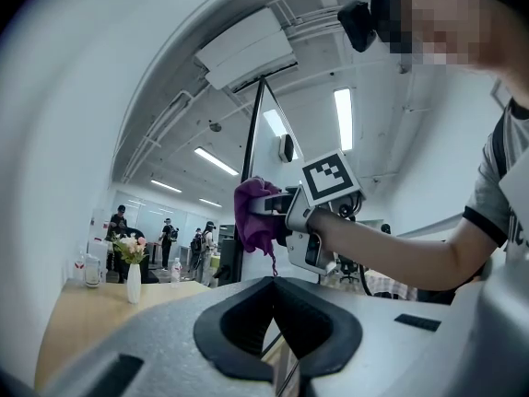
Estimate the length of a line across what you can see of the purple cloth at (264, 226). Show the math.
Actual size ~ 7.9 cm
Edges: (237, 226), (280, 226)
Apparent size = 280 - 237 = 43 px
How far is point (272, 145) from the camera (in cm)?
42.8
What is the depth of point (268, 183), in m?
0.284
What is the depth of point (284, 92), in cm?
183.1
